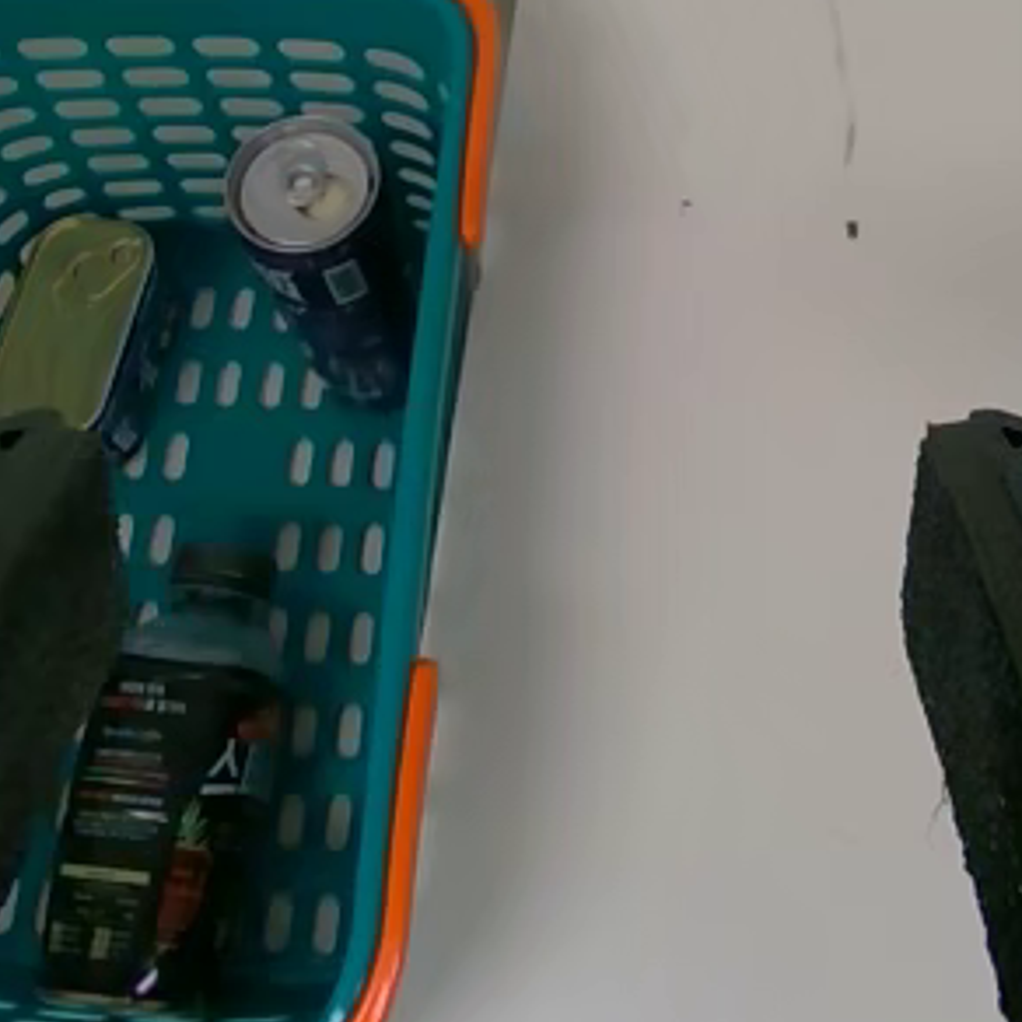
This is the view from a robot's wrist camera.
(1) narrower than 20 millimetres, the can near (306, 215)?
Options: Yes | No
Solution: No
